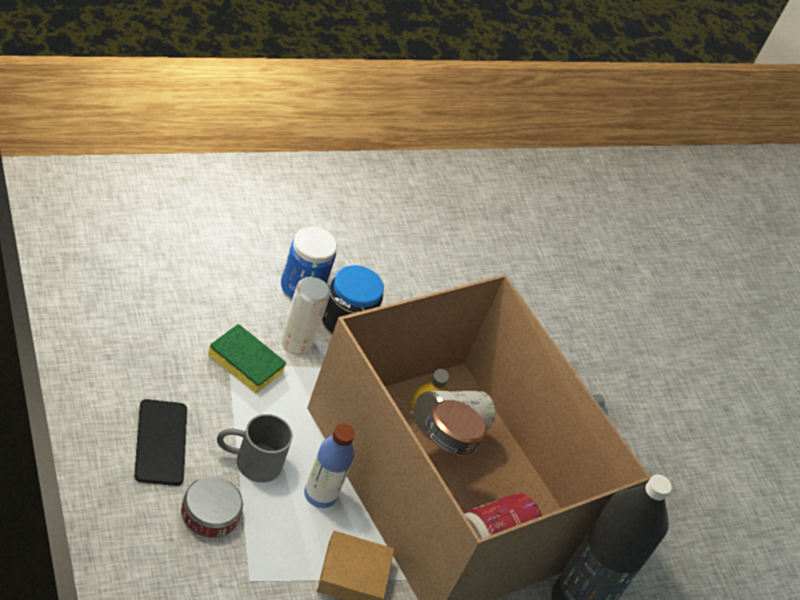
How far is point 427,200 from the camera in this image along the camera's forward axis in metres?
2.579

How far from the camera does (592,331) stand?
246.6 centimetres

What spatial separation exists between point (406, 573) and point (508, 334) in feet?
1.360

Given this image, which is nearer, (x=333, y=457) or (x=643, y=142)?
(x=333, y=457)

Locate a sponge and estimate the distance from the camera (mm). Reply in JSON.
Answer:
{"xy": [247, 358], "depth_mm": 2190}

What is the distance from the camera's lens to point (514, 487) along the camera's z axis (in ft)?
7.182

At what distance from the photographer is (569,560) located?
6.832ft

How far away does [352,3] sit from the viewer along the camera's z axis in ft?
13.824

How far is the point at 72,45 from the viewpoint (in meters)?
3.764

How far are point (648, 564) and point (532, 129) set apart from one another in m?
0.928

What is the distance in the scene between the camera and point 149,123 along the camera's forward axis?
7.924ft

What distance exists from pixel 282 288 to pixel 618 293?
628 mm

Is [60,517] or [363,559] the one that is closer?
[60,517]

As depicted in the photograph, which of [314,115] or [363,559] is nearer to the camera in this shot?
[363,559]

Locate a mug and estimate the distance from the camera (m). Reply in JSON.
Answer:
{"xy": [260, 447], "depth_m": 2.113}

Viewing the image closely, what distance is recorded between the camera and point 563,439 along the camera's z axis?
84.22 inches

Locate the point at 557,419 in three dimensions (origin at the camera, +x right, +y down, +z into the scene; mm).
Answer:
(239, 182, 2141)

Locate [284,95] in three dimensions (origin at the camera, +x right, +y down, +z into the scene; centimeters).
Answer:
(-20.1, -35.7, 245.7)

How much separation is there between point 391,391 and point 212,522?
41.0cm
